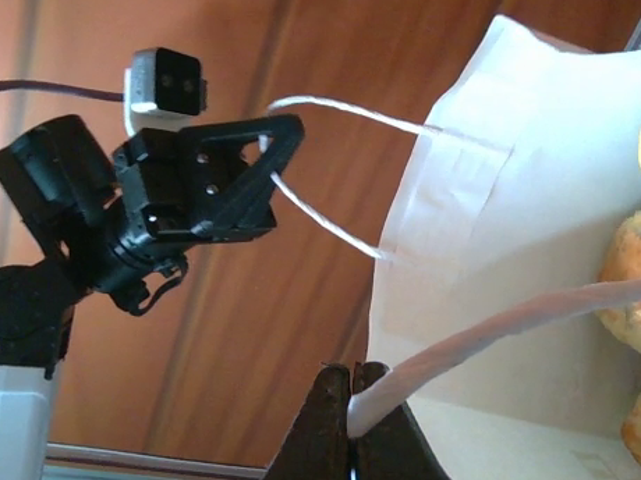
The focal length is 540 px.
**Question:** Is the surface at (138, 290) nearer the camera than the surface at (211, 49) is?
**Answer:** yes

**Question:** Say the depth of the surface at (556, 233). A rough figure will do.
**Answer:** 29cm

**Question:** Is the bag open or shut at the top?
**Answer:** Open, with contents showing

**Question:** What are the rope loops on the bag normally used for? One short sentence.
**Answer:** They're handles for carrying the bag.

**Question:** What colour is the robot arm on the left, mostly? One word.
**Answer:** Black

